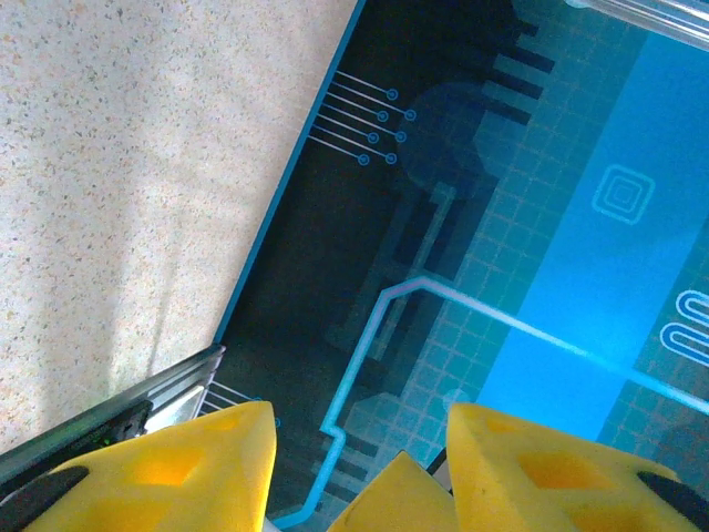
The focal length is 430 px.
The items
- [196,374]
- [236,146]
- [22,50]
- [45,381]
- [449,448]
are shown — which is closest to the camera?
[449,448]

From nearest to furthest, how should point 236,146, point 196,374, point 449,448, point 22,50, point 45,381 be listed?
point 449,448
point 22,50
point 45,381
point 236,146
point 196,374

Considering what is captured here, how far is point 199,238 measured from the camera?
44.8 centimetres

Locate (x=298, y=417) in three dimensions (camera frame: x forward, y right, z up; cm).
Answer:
(70.7, -9.2, -24.9)

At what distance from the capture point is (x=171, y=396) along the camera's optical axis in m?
0.552

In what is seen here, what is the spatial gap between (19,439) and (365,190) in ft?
1.708

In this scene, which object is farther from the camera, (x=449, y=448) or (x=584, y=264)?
(x=584, y=264)

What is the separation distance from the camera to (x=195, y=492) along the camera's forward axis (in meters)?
0.058

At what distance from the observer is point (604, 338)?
0.657 m

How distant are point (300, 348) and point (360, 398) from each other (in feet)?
0.413

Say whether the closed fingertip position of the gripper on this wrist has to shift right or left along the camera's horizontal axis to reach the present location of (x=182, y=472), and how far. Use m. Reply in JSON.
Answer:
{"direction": "left", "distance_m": 0.030}

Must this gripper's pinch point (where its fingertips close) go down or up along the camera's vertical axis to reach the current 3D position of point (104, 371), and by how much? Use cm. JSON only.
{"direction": "down", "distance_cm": 5.8}

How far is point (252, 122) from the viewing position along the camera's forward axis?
1.460 feet

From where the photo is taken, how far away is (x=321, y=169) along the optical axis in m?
0.690

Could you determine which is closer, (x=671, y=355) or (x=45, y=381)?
(x=45, y=381)

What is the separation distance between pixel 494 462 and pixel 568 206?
679 millimetres

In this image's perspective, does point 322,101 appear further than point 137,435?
Yes

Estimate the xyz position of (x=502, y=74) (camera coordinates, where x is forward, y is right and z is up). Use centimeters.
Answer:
(66.1, 22.9, 29.4)

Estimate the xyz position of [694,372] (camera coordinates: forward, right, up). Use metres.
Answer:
(0.643, 0.512, -0.162)

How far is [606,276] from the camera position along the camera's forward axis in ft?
2.147

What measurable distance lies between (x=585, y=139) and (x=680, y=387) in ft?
1.322

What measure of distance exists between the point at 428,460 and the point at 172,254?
52.0cm

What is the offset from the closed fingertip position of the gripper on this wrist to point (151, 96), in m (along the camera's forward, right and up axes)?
(0.187, -0.135, 0.145)

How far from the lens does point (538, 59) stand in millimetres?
655

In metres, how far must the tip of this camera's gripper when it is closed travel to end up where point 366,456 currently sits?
0.667

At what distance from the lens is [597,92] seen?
649 mm

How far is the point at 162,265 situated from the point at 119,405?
0.482 feet
